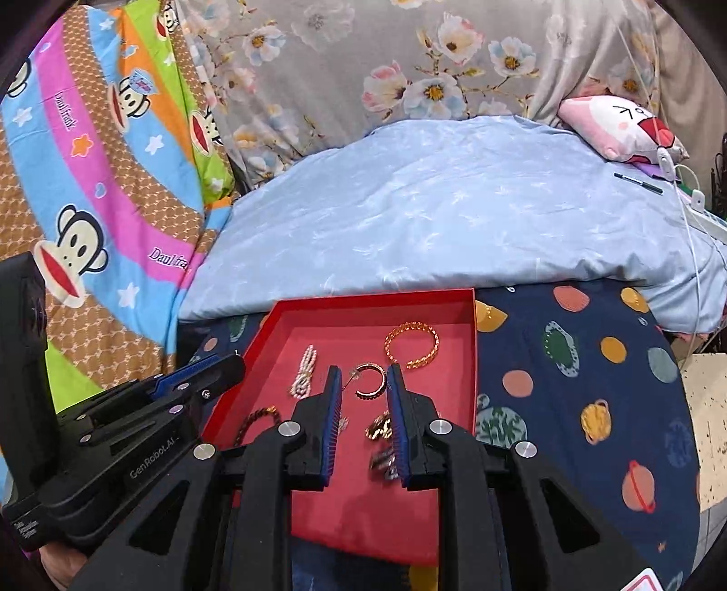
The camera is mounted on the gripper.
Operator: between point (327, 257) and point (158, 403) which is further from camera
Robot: point (327, 257)
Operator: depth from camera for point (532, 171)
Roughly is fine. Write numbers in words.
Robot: nineteen inches
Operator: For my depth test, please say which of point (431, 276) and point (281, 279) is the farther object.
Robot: point (281, 279)
